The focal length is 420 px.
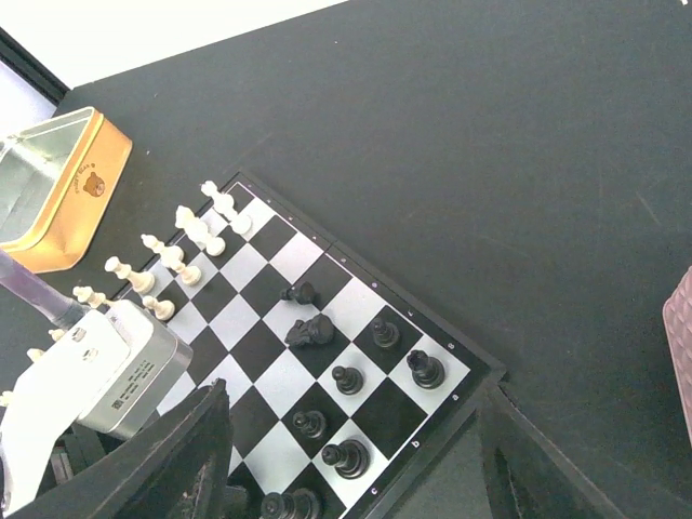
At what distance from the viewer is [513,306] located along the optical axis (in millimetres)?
248

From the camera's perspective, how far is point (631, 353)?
0.701 ft

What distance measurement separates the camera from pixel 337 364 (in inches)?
10.01

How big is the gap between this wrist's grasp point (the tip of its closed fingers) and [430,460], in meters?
0.140

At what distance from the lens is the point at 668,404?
198 mm

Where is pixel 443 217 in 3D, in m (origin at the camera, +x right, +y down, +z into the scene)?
(0.071, -0.030, 0.295)

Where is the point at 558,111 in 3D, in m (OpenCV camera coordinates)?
(0.156, -0.107, 0.301)

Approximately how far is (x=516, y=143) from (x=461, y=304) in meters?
0.130

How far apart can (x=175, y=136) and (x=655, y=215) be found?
0.461 meters

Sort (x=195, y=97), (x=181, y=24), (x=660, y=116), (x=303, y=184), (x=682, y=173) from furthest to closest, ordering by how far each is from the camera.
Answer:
(x=181, y=24) → (x=195, y=97) → (x=303, y=184) → (x=660, y=116) → (x=682, y=173)

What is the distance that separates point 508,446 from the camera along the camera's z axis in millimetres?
77

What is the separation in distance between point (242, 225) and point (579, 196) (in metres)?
0.241

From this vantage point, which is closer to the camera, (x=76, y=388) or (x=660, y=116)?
(x=76, y=388)

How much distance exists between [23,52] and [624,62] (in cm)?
83.3

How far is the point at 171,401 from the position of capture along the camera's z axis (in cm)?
28.8

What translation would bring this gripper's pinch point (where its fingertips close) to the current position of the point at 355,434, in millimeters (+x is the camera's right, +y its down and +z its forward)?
(5, 62, 136)

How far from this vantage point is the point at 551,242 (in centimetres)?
25.7

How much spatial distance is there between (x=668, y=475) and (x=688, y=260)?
0.363 feet

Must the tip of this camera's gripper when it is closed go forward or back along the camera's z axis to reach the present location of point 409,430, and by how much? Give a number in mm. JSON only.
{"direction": "forward", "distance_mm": 126}

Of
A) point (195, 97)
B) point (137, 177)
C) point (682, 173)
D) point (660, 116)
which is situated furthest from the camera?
point (195, 97)

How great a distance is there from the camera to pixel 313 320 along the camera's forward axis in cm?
26.6

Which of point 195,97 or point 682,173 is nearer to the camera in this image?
point 682,173

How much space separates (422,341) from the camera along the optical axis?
0.242m

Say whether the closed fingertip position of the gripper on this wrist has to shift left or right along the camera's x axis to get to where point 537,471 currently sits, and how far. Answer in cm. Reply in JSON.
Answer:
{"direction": "right", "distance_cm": 2.8}

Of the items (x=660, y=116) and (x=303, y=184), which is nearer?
(x=660, y=116)

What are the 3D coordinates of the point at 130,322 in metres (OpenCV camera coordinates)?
(-0.080, 0.023, 0.159)
